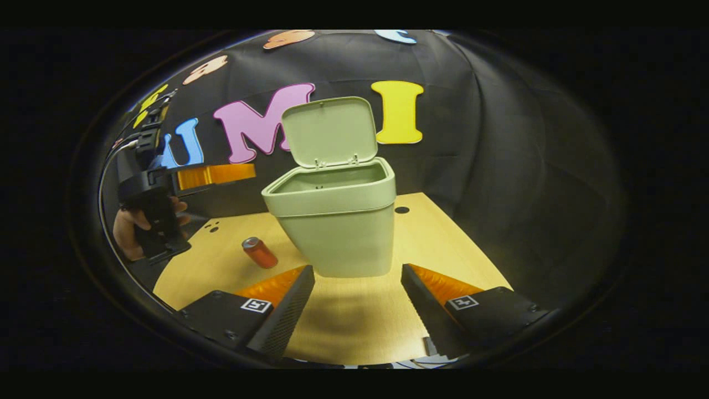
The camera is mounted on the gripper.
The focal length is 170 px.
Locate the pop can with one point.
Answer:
(259, 252)
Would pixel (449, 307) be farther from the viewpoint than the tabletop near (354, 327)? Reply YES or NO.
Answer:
NO
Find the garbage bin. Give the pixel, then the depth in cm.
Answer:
(338, 221), 24.3cm
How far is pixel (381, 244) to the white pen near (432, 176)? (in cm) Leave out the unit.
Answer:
no white pen visible
